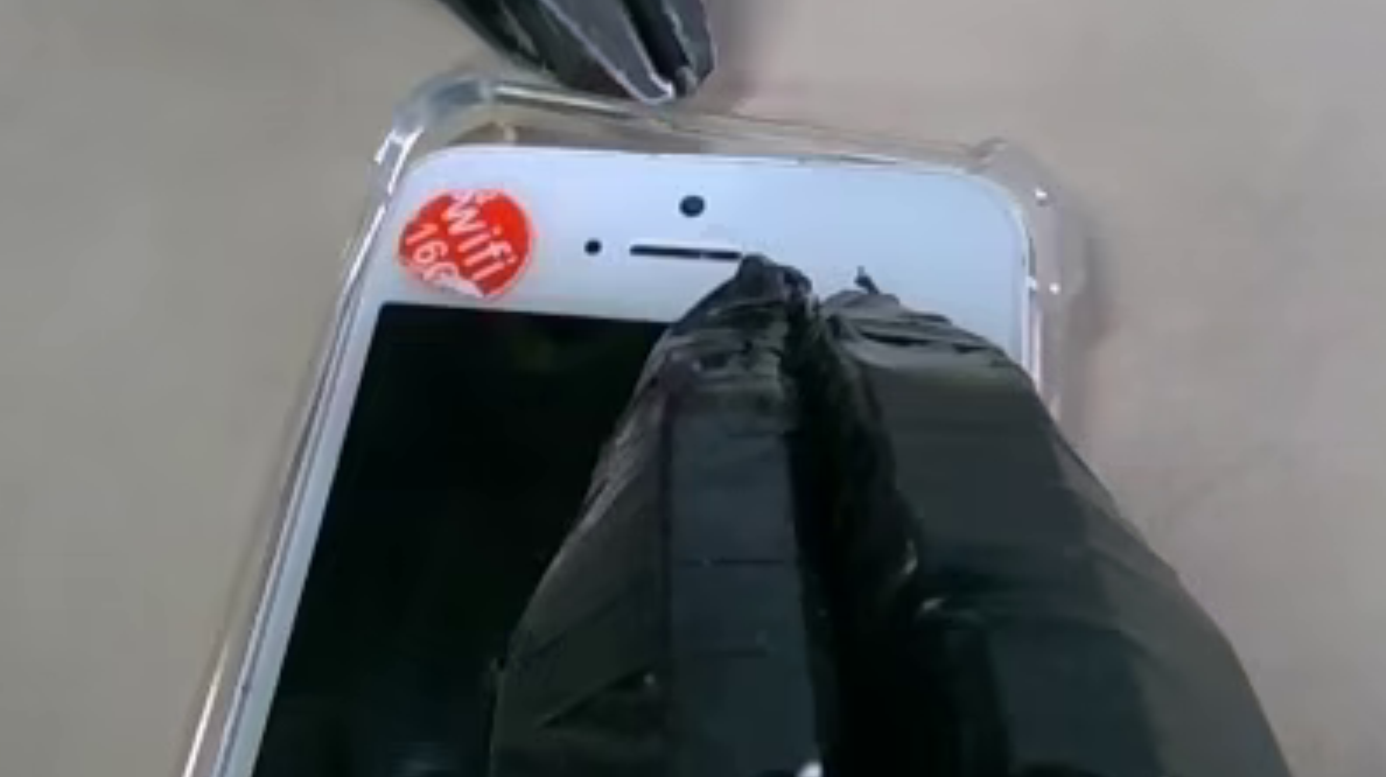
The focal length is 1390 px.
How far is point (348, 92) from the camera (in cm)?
12.6
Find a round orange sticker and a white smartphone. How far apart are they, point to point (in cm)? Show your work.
Round orange sticker: pixel (467, 239), depth ≈ 11.2 cm
White smartphone: pixel (526, 271), depth ≈ 11.1 cm
Gap in the image plane ≈ 0.6 cm
Depth gap = 11.2 - 11.1 = 0.1 cm
Distance = √(gap in the image plane² + depth gap²) = √(0.6² + 0.1²) = 0.6 cm
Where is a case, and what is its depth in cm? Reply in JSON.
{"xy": [467, 106], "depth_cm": 12.4}
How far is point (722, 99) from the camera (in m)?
0.123
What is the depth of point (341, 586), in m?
0.103
